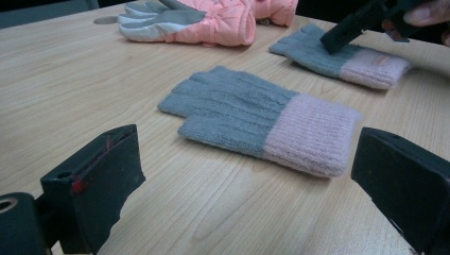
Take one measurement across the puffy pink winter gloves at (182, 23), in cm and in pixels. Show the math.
Physical size ≈ 26.7 cm
Opposite edges: (119, 23), (290, 23)
Apparent size = 290 - 119 = 171 px
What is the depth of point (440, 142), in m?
0.183
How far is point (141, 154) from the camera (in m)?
0.169
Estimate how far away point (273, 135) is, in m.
0.165
